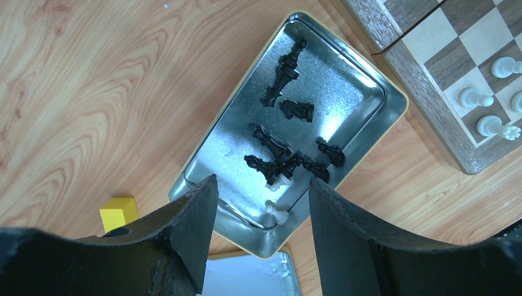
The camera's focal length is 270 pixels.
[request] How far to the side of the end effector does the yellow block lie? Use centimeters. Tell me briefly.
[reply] My estimate is 15 cm to the left.
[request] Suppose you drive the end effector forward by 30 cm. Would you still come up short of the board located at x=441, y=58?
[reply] No
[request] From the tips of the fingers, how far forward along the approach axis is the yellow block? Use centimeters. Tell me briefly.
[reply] About 4 cm.
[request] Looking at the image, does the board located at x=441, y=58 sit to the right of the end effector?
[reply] Yes
